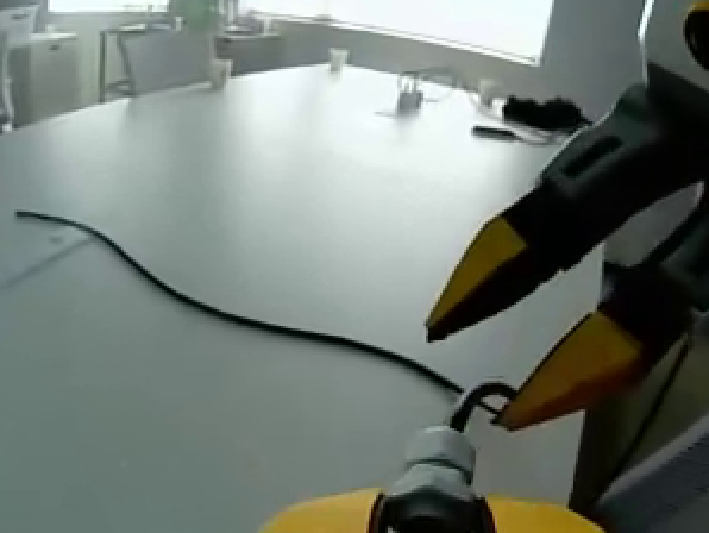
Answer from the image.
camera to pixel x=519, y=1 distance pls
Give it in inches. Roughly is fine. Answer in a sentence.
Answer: The camera is separated from pixel x=519, y=1 by 83 inches.
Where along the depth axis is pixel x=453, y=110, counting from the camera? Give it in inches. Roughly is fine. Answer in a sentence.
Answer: From the viewpoint of this photo, pixel x=453, y=110 is 59 inches away.
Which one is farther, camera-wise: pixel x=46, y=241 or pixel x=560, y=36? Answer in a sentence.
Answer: Of pixel x=46, y=241 and pixel x=560, y=36, the more distant from the viewpoint is pixel x=560, y=36.
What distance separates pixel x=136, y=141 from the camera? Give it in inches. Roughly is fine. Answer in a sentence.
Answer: By my estimate, pixel x=136, y=141 is 36 inches from the camera.
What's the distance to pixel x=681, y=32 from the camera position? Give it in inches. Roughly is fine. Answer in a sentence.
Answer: The camera sees pixel x=681, y=32 at a depth of 5 inches.
